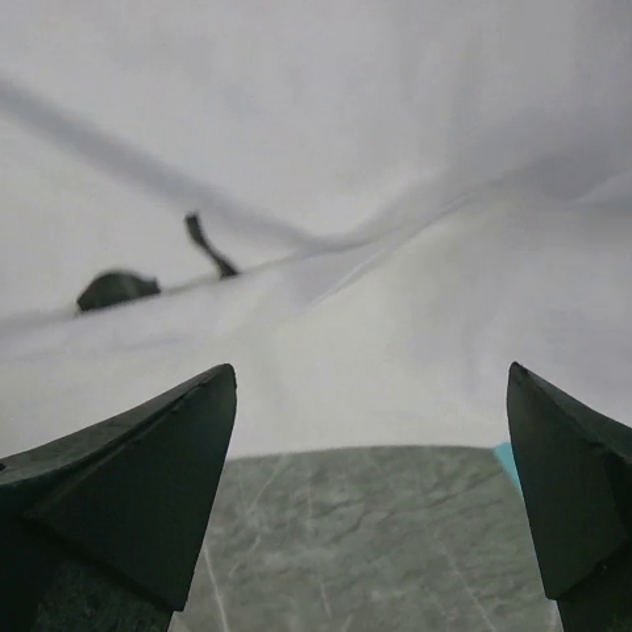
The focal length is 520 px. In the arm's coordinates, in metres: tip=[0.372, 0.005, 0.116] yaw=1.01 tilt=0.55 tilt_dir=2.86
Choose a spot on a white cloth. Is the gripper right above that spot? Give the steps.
White cloth: pixel (433, 181)
Where the gripper would land: (414, 280)
Error right in the image ≈ 0.008 m
Error up in the image ≈ 0.045 m
Image right, in the arm's axes = (cos(yaw), sin(yaw)) = (cos(1.01), sin(1.01)) = (0.532, 0.847)
Image up, in the arm's axes = (-sin(yaw), cos(yaw)) = (-0.847, 0.532)
Move = error right × image right + error up × image up = 0.008 × (0.532, 0.847) + 0.045 × (-0.847, 0.532) = (-0.034, 0.031) m
Goal = tip + move = (0.372, 0.005) + (-0.034, 0.031) = (0.338, 0.036) m
Length of the move = √((-0.034)² + 0.031²) = 0.046 m
Lined up (within 0.02 m)? 0.046 ≥ 0.02, so no
